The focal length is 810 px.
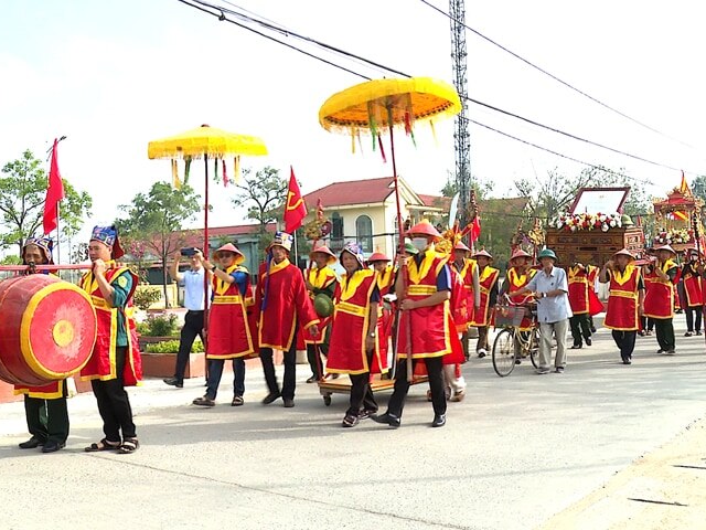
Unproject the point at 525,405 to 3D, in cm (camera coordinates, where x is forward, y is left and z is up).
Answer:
(844, -179, -146)

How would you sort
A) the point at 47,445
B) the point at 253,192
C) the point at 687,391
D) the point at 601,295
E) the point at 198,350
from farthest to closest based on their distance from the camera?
the point at 253,192 > the point at 601,295 > the point at 198,350 > the point at 687,391 > the point at 47,445

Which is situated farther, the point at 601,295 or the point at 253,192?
the point at 253,192

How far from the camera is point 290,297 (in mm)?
8912

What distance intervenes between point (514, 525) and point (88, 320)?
3430 millimetres

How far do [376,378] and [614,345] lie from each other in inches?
310

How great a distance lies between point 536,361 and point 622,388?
290cm

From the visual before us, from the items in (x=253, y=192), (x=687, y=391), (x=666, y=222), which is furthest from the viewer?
(x=253, y=192)

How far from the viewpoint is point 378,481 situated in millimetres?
5395

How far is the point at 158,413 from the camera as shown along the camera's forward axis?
27.8ft

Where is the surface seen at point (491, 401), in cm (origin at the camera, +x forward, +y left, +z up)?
(885, -151, -149)

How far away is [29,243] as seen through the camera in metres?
6.53

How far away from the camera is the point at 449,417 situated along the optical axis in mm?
7891

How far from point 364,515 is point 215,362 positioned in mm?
4416

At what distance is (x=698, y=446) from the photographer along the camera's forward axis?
6.21m

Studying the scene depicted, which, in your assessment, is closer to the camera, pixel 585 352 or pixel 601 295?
pixel 585 352

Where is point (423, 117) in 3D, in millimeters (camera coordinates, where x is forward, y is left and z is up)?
(8372, -724, 1524)

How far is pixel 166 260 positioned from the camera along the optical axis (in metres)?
44.7

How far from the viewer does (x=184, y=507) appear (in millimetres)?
4883

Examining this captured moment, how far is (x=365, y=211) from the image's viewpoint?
1926 inches

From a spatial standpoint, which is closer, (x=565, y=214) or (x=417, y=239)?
(x=417, y=239)

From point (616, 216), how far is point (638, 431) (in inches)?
314

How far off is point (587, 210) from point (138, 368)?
10.4 meters
